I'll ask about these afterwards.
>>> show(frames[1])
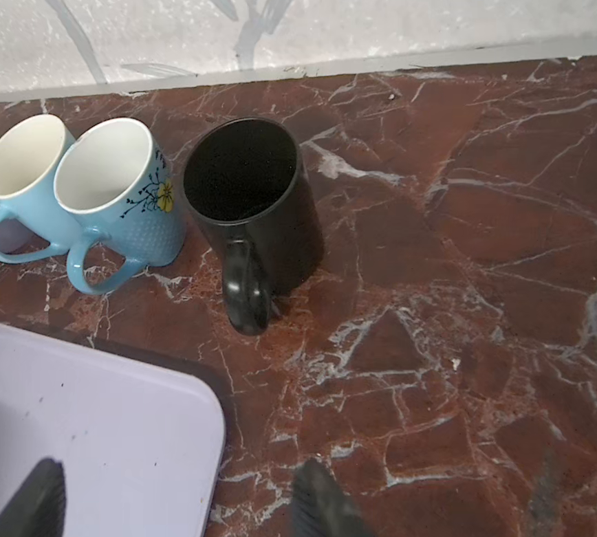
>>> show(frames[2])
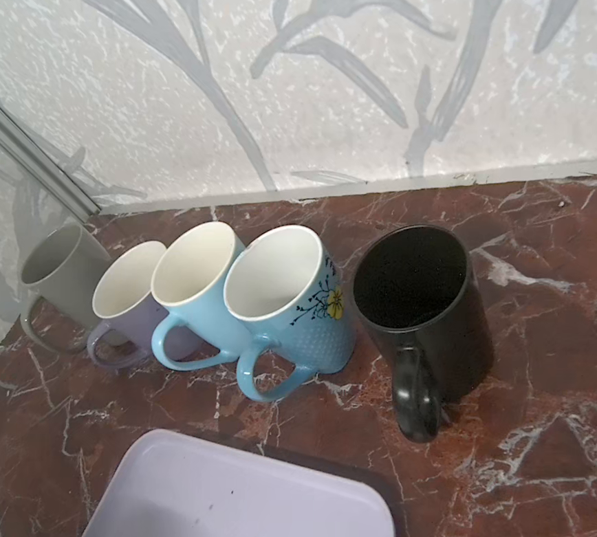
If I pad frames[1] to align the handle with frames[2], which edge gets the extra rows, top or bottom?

top

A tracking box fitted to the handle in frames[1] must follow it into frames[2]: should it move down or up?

down

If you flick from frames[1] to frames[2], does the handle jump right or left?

right

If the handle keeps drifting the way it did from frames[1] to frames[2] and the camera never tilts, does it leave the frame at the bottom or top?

bottom

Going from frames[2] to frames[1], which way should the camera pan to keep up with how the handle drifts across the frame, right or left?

left

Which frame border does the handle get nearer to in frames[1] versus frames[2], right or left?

left

